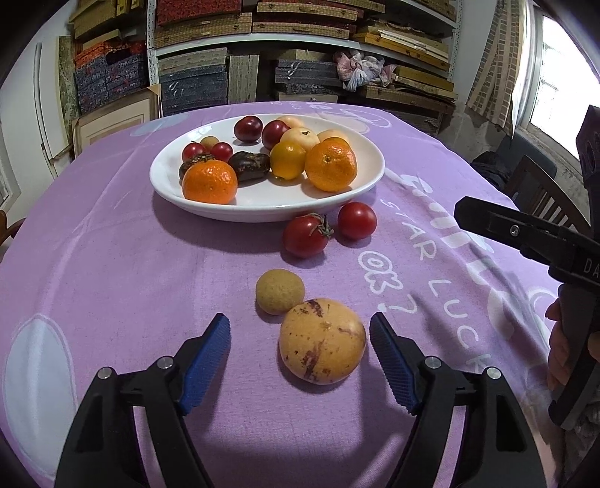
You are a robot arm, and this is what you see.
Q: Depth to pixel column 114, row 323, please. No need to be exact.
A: The depth is 12 cm.
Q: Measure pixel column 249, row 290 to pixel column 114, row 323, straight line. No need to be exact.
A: roughly 10 cm
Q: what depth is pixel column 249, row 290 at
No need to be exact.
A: I'd say 15 cm.
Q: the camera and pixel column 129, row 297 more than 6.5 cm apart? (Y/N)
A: Y.
